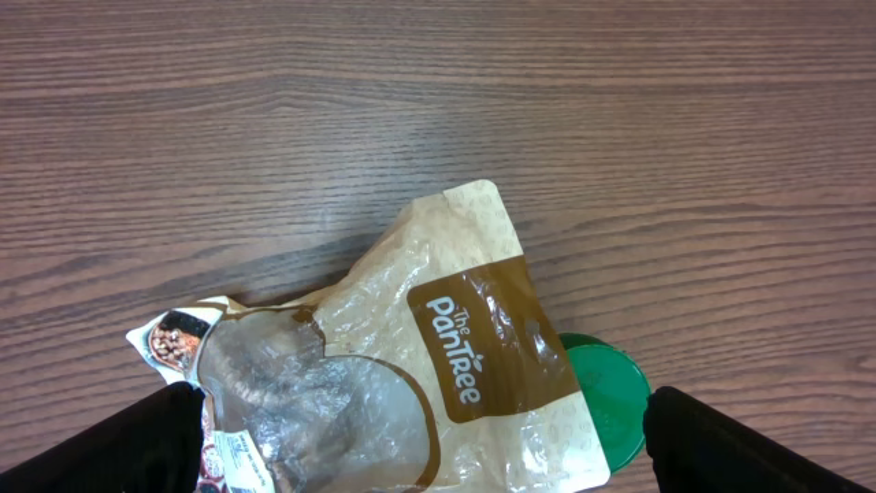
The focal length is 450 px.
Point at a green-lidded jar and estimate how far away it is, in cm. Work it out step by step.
Location: (612, 381)
Opposite edges: (588, 403), (646, 381)
Apparent size = √((646 − 588)² + (403 − 381)²) = 62 px
Physical size ≈ 3.1 cm
Distance = focal length × physical size / apparent size = 450 × 3.1 / 62 = 22.5 cm
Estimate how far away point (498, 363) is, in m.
0.205
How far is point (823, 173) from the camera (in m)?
0.313
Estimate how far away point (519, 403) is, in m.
0.202
